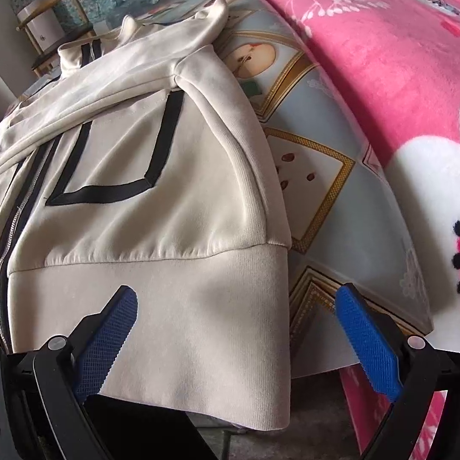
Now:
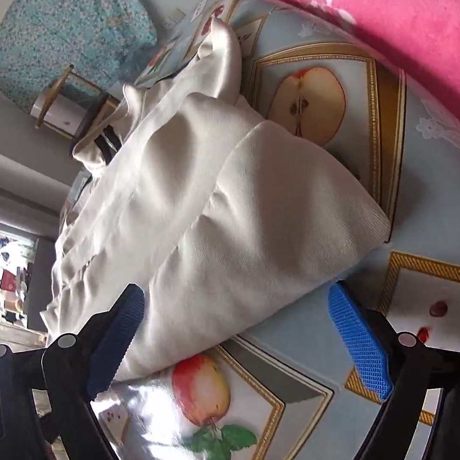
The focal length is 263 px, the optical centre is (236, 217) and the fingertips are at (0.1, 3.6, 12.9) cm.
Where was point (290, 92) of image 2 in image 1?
[243, 51]
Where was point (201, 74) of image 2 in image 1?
[191, 27]
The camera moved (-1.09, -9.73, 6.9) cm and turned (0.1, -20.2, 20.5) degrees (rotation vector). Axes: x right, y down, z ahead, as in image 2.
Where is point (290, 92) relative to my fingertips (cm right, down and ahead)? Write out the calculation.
Match in image 1: (243, 51)
Lens distortion: too large to triangulate
Estimated depth: about 17.3 cm
Right of the camera: about 3.9 cm
Down from the camera: about -9.1 cm
Offset = (right, down, depth) - fingertips = (3.9, -9.1, 17.3) - (0.1, 3.6, 12.9) = (3.8, -12.7, 4.4) cm
Between the fingers? no
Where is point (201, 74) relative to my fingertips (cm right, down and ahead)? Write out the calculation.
Match in image 1: (191, 27)
Lens distortion: too large to triangulate
Estimated depth: about 25.3 cm
Right of the camera: about -3.7 cm
Down from the camera: about -15.5 cm
Offset = (right, down, depth) - fingertips = (-3.7, -15.5, 25.3) - (0.1, 3.6, 12.9) = (-3.8, -19.1, 12.4) cm
Between the fingers? no
